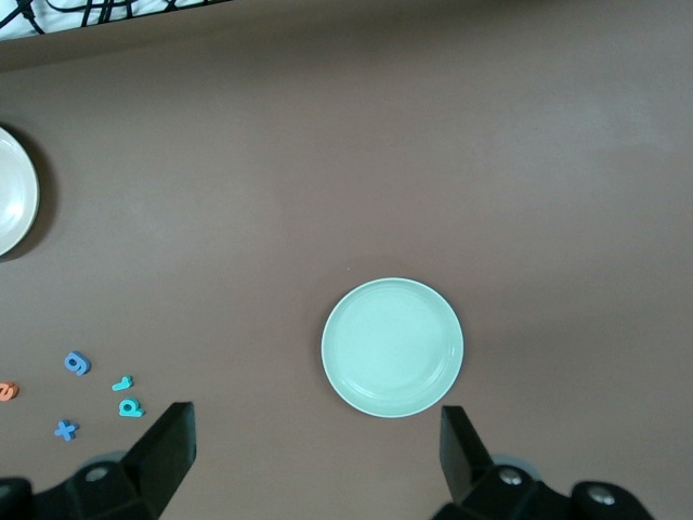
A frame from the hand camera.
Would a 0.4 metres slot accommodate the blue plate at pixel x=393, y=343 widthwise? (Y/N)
Y

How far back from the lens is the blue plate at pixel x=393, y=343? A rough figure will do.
60 centimetres

